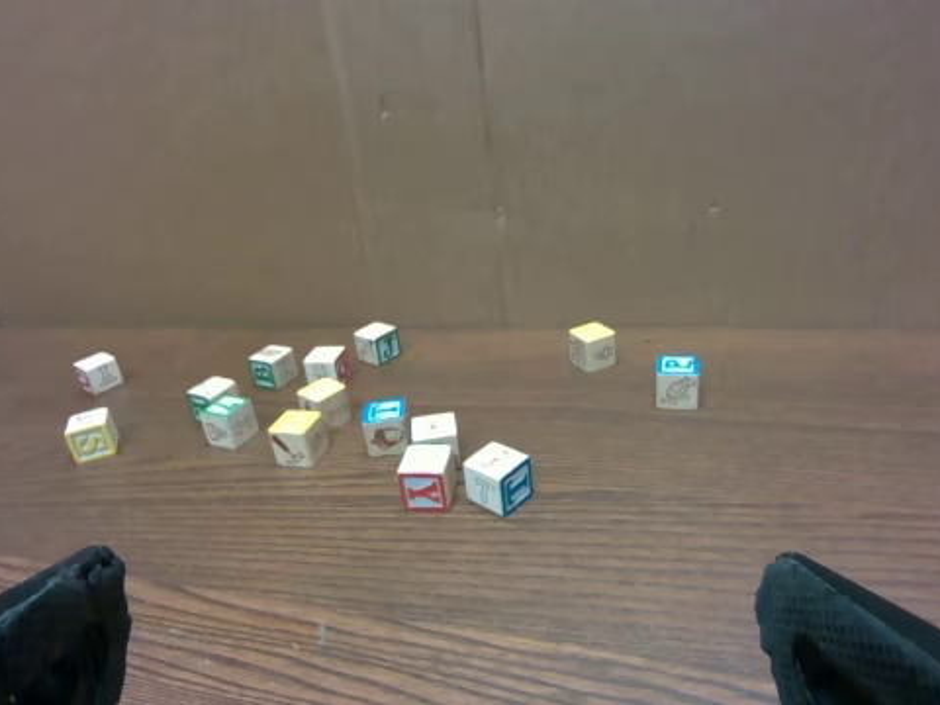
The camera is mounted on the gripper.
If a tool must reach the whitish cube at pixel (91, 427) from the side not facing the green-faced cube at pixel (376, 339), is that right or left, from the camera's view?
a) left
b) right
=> a)
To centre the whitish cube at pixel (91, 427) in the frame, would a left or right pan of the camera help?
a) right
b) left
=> b)
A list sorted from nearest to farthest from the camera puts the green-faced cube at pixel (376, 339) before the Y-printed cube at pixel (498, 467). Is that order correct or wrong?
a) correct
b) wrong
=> b)
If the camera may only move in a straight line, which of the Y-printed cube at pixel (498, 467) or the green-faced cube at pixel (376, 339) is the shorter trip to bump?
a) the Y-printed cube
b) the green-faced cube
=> a)
